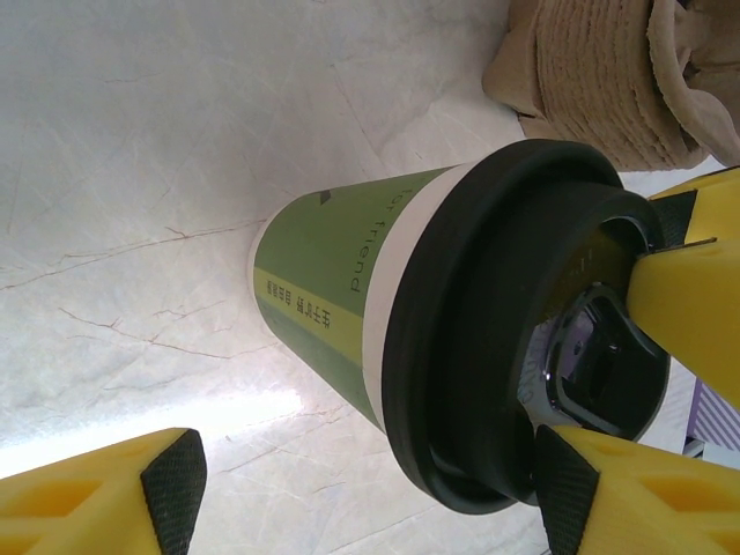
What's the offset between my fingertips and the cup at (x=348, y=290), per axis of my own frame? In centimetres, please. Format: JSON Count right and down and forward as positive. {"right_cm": -0.4, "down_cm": -2.5, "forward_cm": 2.3}
